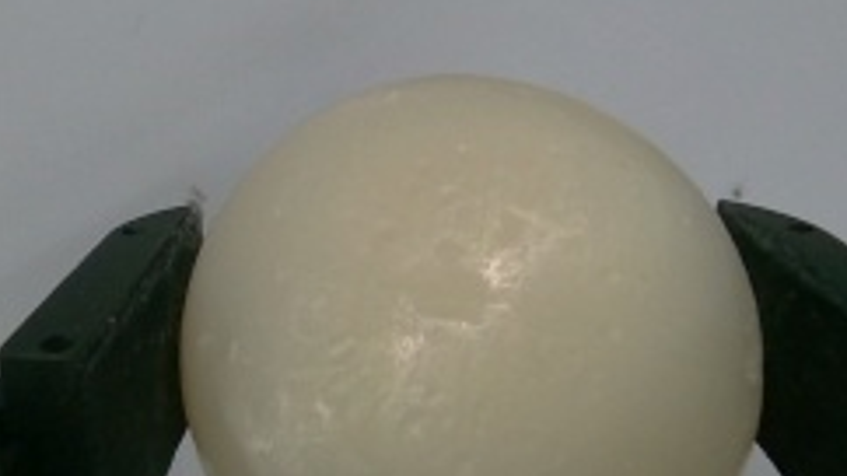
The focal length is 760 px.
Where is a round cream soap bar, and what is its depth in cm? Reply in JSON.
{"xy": [474, 327], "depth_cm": 7.3}
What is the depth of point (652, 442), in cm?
7.1
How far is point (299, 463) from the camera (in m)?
0.071
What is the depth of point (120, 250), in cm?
8.5
